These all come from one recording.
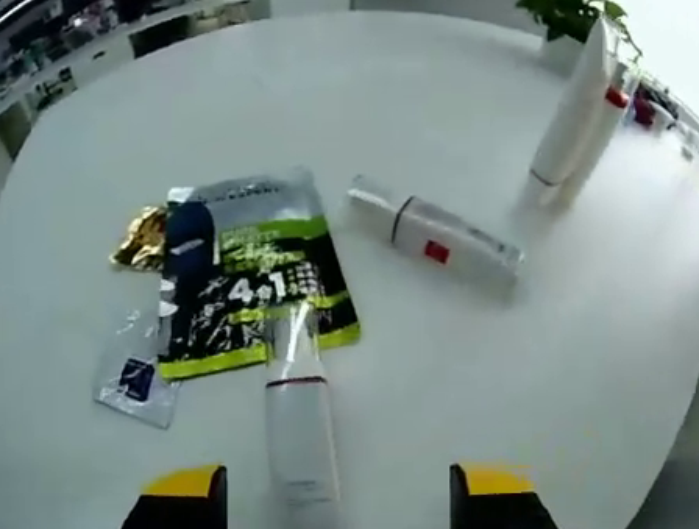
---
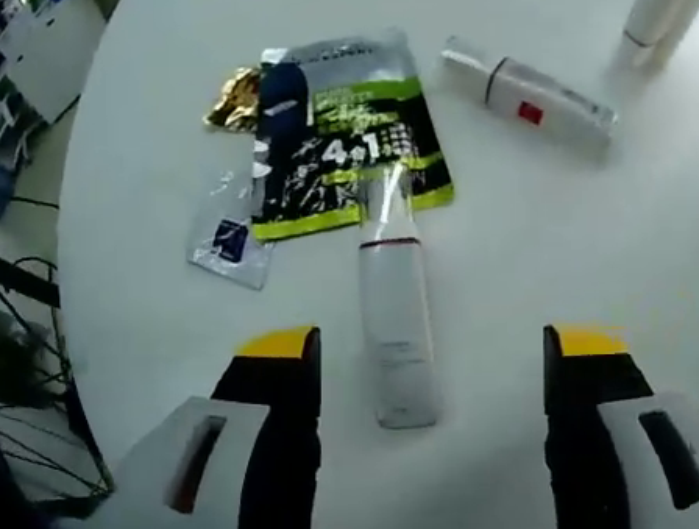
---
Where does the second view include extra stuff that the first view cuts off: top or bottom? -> bottom
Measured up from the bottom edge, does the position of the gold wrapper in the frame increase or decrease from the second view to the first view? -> decrease
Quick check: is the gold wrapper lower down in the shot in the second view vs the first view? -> no
